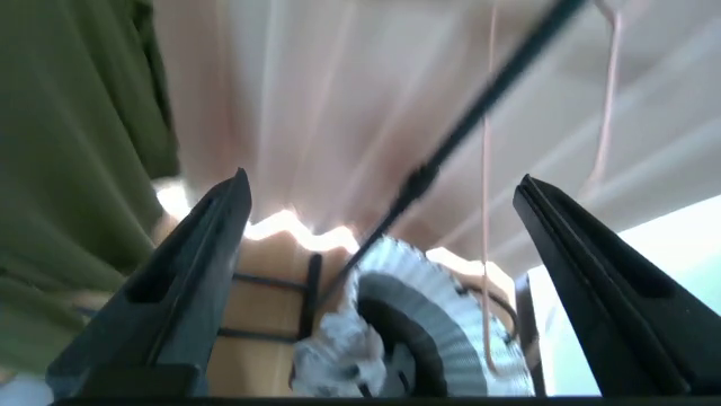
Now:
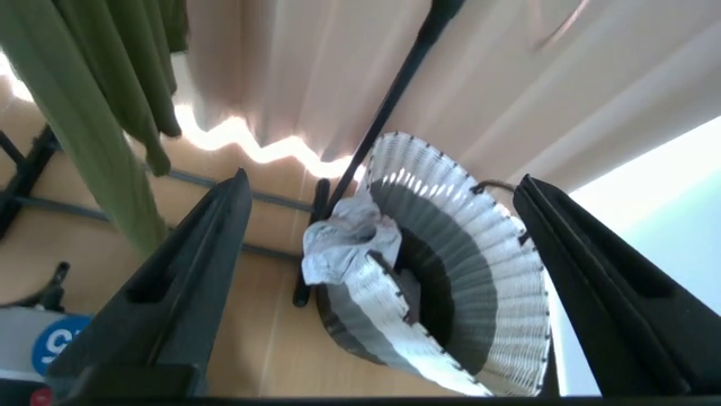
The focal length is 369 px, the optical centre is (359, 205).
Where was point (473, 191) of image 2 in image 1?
[458, 291]
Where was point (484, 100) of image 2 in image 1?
[471, 186]
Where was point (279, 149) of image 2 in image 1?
[271, 224]
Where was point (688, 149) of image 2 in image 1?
[670, 236]
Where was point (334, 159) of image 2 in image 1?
[325, 232]
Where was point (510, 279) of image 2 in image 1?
[497, 376]
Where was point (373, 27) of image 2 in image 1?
[358, 135]
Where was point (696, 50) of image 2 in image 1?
[671, 153]
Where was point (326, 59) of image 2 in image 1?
[313, 157]
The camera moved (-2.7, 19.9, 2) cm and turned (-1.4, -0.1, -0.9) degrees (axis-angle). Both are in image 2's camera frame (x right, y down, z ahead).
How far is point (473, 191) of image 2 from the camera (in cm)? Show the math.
Match in image 1: (458, 291)
Lens distortion: small
Without the rotation = (458, 291) rotated by (1.4, 0.1, 0.9) degrees = (457, 283)
Shift in y = 283 - 191 = 92 px
Pixels from centre = 283 - 205 = 78 px
Depth = (focal length * move down - pixels from centre * move ahead) / shift = (369 * 19.9 - 78 * 2) / 92 = (7343.1 - 156) / 92 = 7187.1 / 92 = 78.1 cm
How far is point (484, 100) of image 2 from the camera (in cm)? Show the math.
Match in image 1: (471, 186)
Lens distortion: small
Without the rotation = (471, 186) rotated by (1.4, 0.1, 0.9) degrees = (472, 179)
Shift in y = 179 - 100 = 79 px
Pixels from centre = 179 - 205 = -26 px
Depth = (focal length * move down - pixels from centre * move ahead) / shift = (369 * 19.9 - (-26) * 2) / 79 = (7343.1 - (-52)) / 79 = 7395.1 / 79 = 93.6 cm
